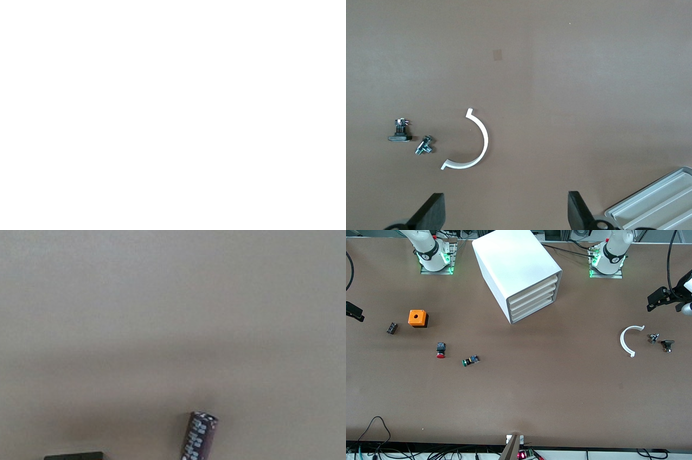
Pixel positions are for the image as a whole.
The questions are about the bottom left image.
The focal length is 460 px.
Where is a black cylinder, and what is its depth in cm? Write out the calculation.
Location: (201, 439)
Opposite edges: (183, 437), (211, 444)
Apparent size = √((211 - 183)² + (444 - 437)²) = 29 px
Physical size ≈ 3.3 cm
Distance = focal length × physical size / apparent size = 460 × 3.3 / 29 = 52.3 cm
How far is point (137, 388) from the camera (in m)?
0.54
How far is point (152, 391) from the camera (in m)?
0.54
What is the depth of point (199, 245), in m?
0.52
